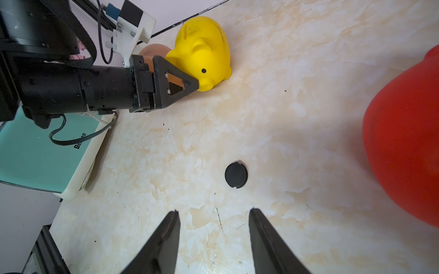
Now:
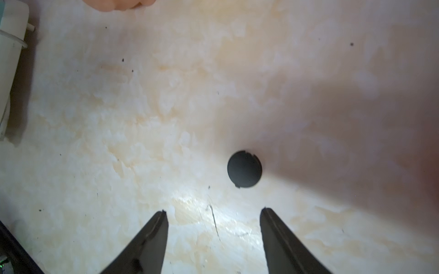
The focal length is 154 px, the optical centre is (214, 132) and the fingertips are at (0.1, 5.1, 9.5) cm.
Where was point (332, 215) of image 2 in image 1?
[298, 195]
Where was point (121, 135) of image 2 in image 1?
[159, 170]
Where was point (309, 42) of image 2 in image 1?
[263, 94]
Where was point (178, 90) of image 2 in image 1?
[194, 134]
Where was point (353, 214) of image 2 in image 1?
[311, 191]
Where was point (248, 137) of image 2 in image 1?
[237, 153]
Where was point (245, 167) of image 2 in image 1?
[236, 172]
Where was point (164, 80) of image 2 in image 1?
[186, 130]
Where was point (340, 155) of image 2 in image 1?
[293, 152]
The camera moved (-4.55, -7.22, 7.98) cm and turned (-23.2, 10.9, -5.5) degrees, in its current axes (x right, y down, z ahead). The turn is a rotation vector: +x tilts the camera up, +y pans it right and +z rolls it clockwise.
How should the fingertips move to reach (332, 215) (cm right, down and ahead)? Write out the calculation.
In image 1: (298, 195)
Lens distortion: small
Corrected for the turn = (298, 195) rotated by (23.2, -10.9, 5.5) degrees = (256, 133)
Shift in y = 133 - 215 = -82 px
Pixels from centre = 133 - 132 = 1 px
Depth = (focal length * move down - pixels from centre * move ahead) / shift = (154 * (-7.22) - 1 * 7.98) / (-82) = (-1111.88 - 7.98) / (-82) = -1119.86 / (-82) = 13.7 cm
Right of the camera: about 10.6 cm
Down from the camera: about 7.0 cm
From the fingertips = (right, down, depth) - fingertips = (10.6, 7.0, 13.7) - (0.1, 5.1, 9.5) = (10.5, 1.9, 4.2) cm
Is that point where the fingertips would close? no
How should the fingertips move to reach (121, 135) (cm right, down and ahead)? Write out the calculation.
In image 1: (159, 170)
Lens distortion: small, but non-square pixels can throw off triangulation
Depth: about 22.0 cm
Right of the camera = (x - centre x) * depth / focal length = (121 - 214) * 22.0 / 154 = -13.3 cm
Down from the camera = (y - centre y) * depth / focal length = (135 - 132) * 22.0 / 154 = 0.4 cm
From the fingertips = (right, down, depth) - fingertips = (-13.3, 0.4, 22.0) - (0.1, 5.1, 9.5) = (-13.4, -4.7, 12.5) cm
Is that point where the fingertips would close? no
